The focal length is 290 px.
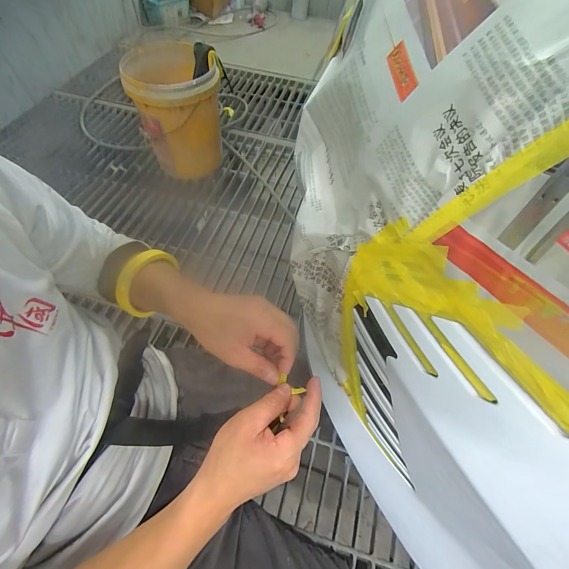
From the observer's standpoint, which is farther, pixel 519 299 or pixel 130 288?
pixel 130 288

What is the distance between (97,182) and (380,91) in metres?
1.28

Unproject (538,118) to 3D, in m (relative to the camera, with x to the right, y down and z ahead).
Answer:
(0.117, -0.077, 0.134)

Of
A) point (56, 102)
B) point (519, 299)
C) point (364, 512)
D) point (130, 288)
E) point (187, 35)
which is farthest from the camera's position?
point (187, 35)

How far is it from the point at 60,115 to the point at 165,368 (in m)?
1.51

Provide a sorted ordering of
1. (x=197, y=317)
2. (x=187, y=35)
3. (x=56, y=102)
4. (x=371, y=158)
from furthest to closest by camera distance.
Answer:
(x=187, y=35)
(x=56, y=102)
(x=197, y=317)
(x=371, y=158)

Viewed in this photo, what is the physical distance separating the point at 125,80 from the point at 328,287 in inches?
38.04

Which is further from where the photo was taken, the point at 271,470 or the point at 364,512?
the point at 364,512

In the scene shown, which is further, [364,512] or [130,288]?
[364,512]

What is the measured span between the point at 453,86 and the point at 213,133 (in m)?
1.00

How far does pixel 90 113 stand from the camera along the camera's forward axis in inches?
55.45

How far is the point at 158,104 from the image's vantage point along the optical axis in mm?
878

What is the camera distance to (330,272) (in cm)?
31.0

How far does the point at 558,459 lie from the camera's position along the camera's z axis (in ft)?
0.49

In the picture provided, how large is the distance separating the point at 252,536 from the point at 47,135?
1629 millimetres

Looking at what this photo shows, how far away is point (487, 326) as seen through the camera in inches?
6.65

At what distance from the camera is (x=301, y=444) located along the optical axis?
24.9cm

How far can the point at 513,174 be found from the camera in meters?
0.15

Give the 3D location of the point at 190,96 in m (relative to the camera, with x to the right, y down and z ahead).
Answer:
(-0.288, -0.576, 0.889)

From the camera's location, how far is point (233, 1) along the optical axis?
1.85m

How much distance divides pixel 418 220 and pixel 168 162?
1069 mm

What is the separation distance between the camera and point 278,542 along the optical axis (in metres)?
0.43

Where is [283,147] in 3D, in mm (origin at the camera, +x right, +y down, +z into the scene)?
(-3, -603, 1274)
